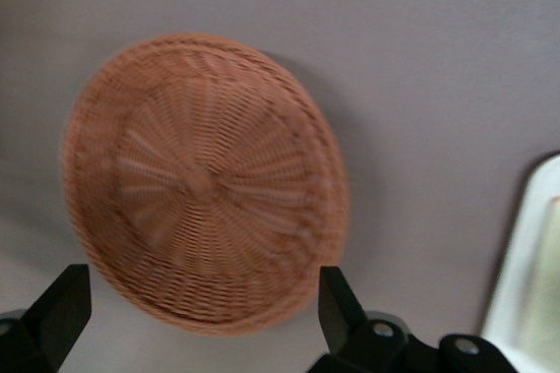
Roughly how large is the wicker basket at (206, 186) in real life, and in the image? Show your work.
True size ≈ 28.6 cm
Edge pixels: (168, 36), (242, 332)
Size in the image = sqrt((242 - 168)^2 + (332 - 36)^2) = 305 px
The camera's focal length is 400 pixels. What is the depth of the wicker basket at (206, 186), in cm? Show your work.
Distance from the camera = focal length * true size / size in the image = 400 * 28.6 / 305 = 37.5 cm
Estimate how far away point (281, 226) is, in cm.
39.0
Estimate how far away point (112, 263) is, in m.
0.425
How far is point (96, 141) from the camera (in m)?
0.421
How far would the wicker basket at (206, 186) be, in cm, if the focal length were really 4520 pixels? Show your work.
Distance from the camera = focal length * true size / size in the image = 4520 * 28.6 / 305 = 423.8 cm
